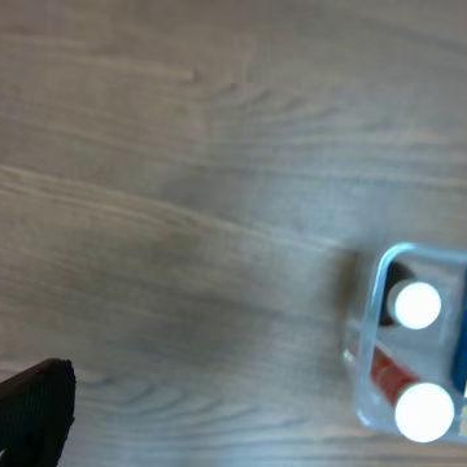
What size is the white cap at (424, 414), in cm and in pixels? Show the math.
Real size ≈ 3.4 cm
Edge pixels: (424, 383), (424, 441)
Size in pixels = 441 - 383 = 58 px
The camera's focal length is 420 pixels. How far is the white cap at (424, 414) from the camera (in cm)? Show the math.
Distance = focal length * real size / size in pixels = 420 * 3.4 / 58 = 24.6 cm
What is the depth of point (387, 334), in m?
0.388
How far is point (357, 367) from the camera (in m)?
0.368
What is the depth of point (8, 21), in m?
0.367
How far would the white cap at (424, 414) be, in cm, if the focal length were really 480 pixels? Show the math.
Distance = focal length * real size / size in pixels = 480 * 3.4 / 58 = 28.1 cm
